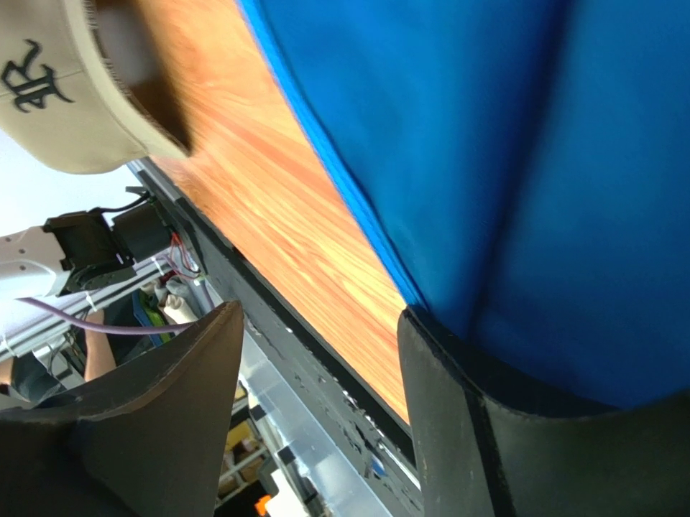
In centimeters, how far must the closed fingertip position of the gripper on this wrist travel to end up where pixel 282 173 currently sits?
7.7

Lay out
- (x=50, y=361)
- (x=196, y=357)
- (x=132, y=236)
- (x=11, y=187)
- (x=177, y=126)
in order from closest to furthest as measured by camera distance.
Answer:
(x=196, y=357) < (x=177, y=126) < (x=132, y=236) < (x=11, y=187) < (x=50, y=361)

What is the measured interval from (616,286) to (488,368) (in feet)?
0.09

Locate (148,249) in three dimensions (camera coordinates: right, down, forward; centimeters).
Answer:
(-23.5, -1.1, 54.2)

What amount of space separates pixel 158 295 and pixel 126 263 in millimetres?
453

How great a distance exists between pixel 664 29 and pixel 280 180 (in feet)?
0.54

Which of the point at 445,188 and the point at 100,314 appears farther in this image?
the point at 100,314

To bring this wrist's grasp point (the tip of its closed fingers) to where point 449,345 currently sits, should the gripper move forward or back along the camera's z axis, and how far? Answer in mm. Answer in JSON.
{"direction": "back", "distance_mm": 45}

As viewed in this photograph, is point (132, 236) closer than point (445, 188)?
No

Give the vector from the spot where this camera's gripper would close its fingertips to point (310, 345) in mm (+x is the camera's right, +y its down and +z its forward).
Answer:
(-16, 45, 182)

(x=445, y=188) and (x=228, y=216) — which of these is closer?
(x=445, y=188)

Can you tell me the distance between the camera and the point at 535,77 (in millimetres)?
81

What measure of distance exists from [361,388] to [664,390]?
0.21 metres

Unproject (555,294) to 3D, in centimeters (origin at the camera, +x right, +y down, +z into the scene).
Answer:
(4.6, 0.8, 10.3)

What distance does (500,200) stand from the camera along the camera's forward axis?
10.2 centimetres

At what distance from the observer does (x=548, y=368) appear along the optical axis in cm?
11.8

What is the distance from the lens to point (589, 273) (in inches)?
3.63

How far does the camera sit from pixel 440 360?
96 mm

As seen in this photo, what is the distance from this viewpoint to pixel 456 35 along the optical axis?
0.09 metres

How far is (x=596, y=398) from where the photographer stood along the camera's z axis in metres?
0.11

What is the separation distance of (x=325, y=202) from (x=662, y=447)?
150mm

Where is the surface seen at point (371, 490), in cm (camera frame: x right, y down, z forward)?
(2.1, 18.8, 37.4)

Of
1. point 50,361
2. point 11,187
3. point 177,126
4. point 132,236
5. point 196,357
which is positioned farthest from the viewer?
point 50,361

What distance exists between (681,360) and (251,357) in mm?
565

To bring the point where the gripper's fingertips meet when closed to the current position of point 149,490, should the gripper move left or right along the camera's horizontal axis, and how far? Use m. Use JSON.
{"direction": "left", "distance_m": 0.022}

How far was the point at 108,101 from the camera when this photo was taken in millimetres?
303

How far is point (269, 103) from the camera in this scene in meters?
0.18
